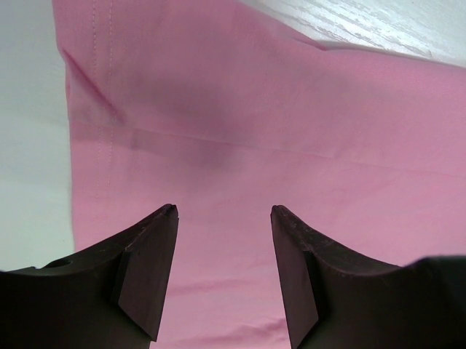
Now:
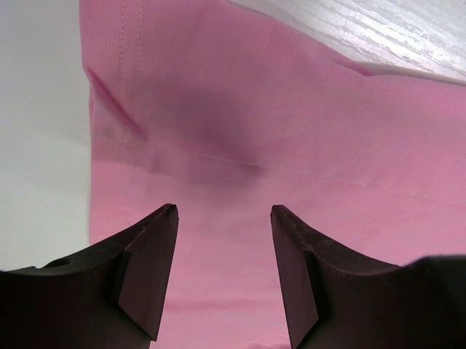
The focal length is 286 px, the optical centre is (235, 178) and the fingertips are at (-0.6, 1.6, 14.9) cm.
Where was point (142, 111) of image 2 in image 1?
[118, 92]
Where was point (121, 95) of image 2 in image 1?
[97, 76]
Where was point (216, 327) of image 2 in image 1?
[204, 311]
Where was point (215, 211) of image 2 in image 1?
[194, 190]
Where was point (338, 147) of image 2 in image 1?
[304, 121]
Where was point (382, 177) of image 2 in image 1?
[347, 147]
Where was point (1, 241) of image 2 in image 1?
out of view
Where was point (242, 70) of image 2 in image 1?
[209, 49]
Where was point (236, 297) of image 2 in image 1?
[221, 278]
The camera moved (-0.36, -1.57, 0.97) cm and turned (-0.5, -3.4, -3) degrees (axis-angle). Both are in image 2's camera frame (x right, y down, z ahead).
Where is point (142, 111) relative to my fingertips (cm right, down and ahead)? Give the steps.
Same point in image 1: (118, 92)
Lens distortion: small
Without the rotation = (118, 92) rotated by (0.5, 3.4, 3) degrees = (142, 86)
Parallax in y = 86 − 111 = -25 px
Pixels from centre = 86 − 178 = -92 px
Depth = (focal length × move down − pixels from centre × move ahead) / parallax = (286 × (-1.57) − (-92) × 0.97) / (-25) = (-449.02 − (-89.24)) / (-25) = -359.78 / (-25) = 14.4 cm
Right of the camera = (x − centre x) × depth / focal length = (142 − 235) × 14.4 / 286 = -4.7 cm
Down from the camera = (y − centre y) × depth / focal length = (111 − 178) × 14.4 / 286 = -3.4 cm
Offset = (right, down, depth) − fingertips = (-4.7, -3.4, 14.4) − (-0.6, 1.6, 14.9) = (-4.1, -5.0, -0.5) cm
Between the fingers? no
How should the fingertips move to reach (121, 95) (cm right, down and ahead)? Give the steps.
Same point in image 1: (97, 76)
Lens distortion: small
Without the rotation = (97, 76) rotated by (0.5, 3.4, 3) degrees = (122, 69)
Parallax in y = 69 − 95 = -26 px
Pixels from centre = 69 − 178 = -109 px
Depth = (focal length × move down − pixels from centre × move ahead) / parallax = (286 × (-1.57) − (-109) × 0.97) / (-26) = (-449.02 − (-105.73)) / (-26) = -343.29 / (-26) = 13.2 cm
Right of the camera = (x − centre x) × depth / focal length = (121 − 235) × 13.2 / 286 = -5.3 cm
Down from the camera = (y − centre y) × depth / focal length = (95 − 178) × 13.2 / 286 = -3.8 cm
Offset = (right, down, depth) − fingertips = (-5.3, -3.8, 13.2) − (-0.6, 1.6, 14.9) = (-4.7, -5.4, -1.7) cm
Between the fingers? no
